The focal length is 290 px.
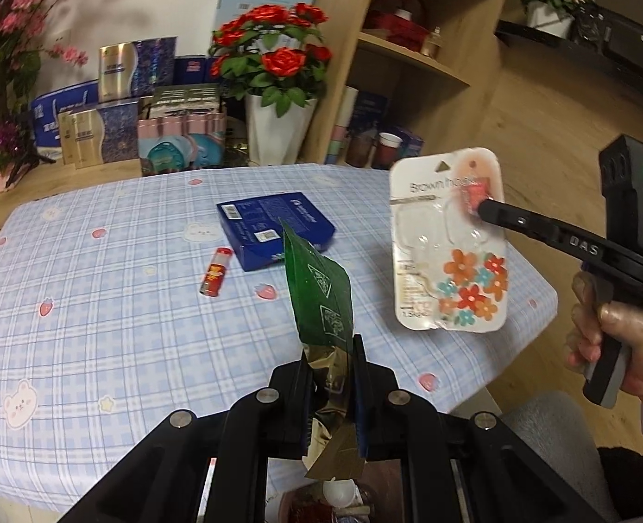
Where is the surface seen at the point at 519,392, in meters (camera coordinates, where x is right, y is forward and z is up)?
(0.677, 0.728, -0.445)

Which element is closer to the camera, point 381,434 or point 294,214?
point 381,434

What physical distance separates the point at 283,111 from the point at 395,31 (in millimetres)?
525

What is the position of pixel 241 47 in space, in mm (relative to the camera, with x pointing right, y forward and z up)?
(-169, 451, 444)

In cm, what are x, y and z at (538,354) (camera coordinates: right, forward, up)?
(68.0, 67.1, -29.0)

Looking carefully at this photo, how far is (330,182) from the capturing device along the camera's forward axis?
2.079 feet

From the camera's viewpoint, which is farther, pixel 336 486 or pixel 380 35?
pixel 380 35

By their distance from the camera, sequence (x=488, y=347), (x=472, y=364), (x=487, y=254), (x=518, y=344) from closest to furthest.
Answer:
1. (x=487, y=254)
2. (x=472, y=364)
3. (x=488, y=347)
4. (x=518, y=344)

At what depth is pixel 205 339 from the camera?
0.947ft

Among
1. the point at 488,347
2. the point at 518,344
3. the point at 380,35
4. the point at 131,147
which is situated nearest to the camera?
the point at 488,347

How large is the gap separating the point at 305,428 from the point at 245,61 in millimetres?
596

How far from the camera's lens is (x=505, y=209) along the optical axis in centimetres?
18.7

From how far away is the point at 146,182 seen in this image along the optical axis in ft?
1.618

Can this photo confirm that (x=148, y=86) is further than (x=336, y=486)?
Yes

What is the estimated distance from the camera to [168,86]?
0.562 m

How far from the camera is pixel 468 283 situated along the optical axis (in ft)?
0.753

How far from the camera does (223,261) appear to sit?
0.373 metres

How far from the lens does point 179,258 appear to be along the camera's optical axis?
36.8cm

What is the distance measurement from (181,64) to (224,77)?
0.230 m

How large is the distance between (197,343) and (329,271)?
22.8 cm

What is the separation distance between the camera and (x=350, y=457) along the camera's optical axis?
9.6 cm

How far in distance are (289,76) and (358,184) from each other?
30.7cm

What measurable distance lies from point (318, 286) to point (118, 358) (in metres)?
0.272
